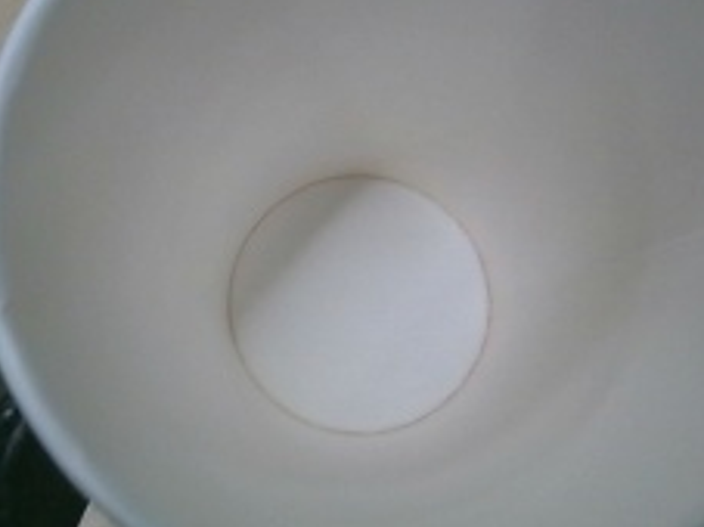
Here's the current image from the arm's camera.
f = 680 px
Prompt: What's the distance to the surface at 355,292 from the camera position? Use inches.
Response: 5.7 in

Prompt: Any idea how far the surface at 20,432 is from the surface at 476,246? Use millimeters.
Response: 97 mm

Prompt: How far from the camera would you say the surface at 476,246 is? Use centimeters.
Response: 14.1 cm

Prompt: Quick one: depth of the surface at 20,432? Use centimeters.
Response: 6.7 cm

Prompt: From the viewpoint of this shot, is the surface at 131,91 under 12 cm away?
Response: yes

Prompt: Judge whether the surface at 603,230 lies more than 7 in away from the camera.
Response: no

